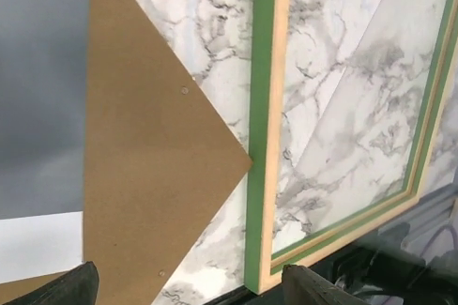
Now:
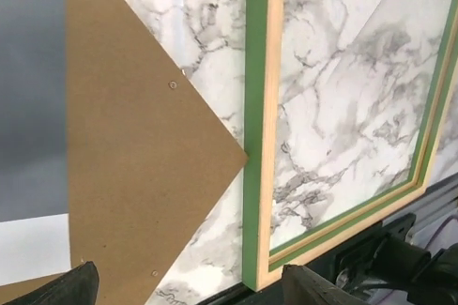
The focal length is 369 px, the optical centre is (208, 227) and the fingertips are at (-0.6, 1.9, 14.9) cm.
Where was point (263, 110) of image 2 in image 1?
[268, 117]
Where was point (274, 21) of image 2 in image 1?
[279, 32]
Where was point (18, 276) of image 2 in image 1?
[24, 273]
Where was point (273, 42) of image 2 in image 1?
[278, 52]
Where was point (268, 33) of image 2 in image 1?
[274, 43]
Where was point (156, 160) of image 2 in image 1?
[166, 162]
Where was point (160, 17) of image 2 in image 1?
[174, 26]
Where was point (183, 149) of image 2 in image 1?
[192, 152]
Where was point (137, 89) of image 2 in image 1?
[151, 93]
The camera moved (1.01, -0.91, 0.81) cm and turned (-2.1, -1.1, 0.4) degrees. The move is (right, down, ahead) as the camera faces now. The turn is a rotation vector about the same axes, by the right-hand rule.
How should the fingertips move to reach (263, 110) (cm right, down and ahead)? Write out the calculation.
Match in image 1: (268, 117)
Lens distortion: small
Without the rotation = (268, 117) rotated by (2.1, 1.1, -0.4) degrees = (275, 101)
Parallax in x = 275 − 263 = 12 px
Pixels from centre = 275 − 208 = 67 px
Depth = (focal length × move right − pixels from centre × move ahead) ÷ parallax = (369 × 1.01 − 67 × 0.81) ÷ 12 = (372.69 − 54.27) ÷ 12 = 318.42 ÷ 12 = 26.5 cm
Right of the camera = (x − centre x) × depth ÷ focal length = (263 − 208) × 26.5 ÷ 369 = 3.9 cm
Down from the camera = (y − centre y) × depth ÷ focal length = (110 − 227) × 26.5 ÷ 369 = -8.4 cm
Offset = (right, down, depth) − fingertips = (3.9, -8.4, 26.5) − (-0.6, 1.9, 14.9) = (4.5, -10.3, 11.6) cm
Would the fingertips close on that exact spot? no
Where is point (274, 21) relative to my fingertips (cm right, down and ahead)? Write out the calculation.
Match in image 1: (279, 32)
Lens distortion: small, but the point shifts too little to triangulate reliably
Depth ≈ 23.7 cm
Right of the camera ≈ 4.3 cm
Down from the camera ≈ -13.4 cm
Offset = (right, down, depth) − fingertips = (4.3, -13.4, 23.7) − (-0.6, 1.9, 14.9) = (4.9, -15.3, 8.8) cm
Would the fingertips close on that exact spot? no
